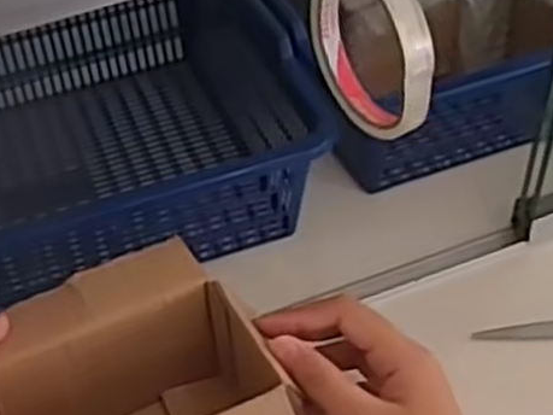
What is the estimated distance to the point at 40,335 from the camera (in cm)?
44.9

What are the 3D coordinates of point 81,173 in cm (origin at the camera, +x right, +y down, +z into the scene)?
(-14.0, -2.5, 66.0)

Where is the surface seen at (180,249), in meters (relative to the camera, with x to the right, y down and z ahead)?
(-0.051, 0.022, 0.493)

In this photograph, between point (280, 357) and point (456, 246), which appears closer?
point (280, 357)

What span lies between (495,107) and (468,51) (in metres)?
0.045

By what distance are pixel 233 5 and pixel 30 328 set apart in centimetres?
30.7

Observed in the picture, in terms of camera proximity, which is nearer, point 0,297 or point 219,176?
point 0,297

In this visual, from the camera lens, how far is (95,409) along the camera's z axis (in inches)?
19.20

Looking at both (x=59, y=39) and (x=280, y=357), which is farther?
(x=59, y=39)

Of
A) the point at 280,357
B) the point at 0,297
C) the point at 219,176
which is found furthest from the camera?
the point at 219,176

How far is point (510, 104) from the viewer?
0.688 metres

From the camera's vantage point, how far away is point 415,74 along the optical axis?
0.461 metres

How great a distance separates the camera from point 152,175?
655 mm

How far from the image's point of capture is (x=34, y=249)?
1.985 feet

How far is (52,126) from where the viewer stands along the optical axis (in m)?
0.696

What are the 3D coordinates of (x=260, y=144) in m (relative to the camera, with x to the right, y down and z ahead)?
(-0.012, -0.045, 0.668)

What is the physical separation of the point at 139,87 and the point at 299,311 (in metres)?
0.332

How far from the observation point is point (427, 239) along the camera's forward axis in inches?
23.87

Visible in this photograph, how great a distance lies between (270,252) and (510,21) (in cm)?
25.3

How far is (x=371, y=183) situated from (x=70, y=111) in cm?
24.1

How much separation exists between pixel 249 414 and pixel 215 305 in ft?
0.275

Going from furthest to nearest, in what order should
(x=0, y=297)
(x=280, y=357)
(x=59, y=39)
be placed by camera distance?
(x=59, y=39)
(x=0, y=297)
(x=280, y=357)

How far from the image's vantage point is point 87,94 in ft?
2.376
